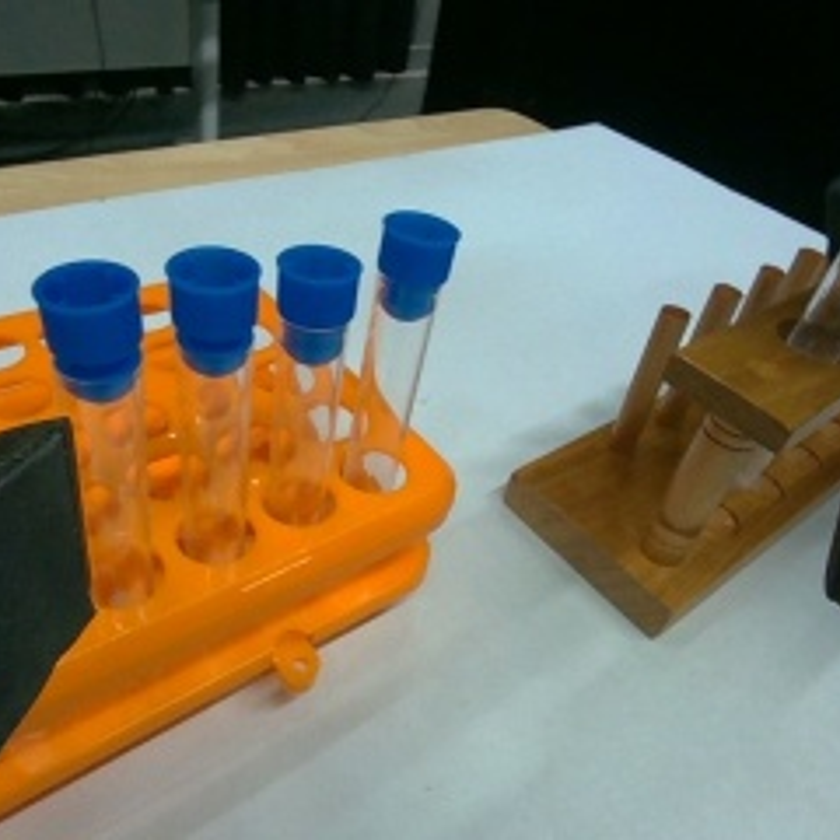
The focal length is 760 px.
Ignore everything else; how wide is the blue cap at <89, 288>?
0.6 inches

Give me the depth of the blue cap at <89, 288>.
4.9 inches

Check the length of the blue cap at <89, 288>.
0.9 inches

From where this photo was taken, how far away is the blue-capped test tube at <211, 271>?
5.3 inches

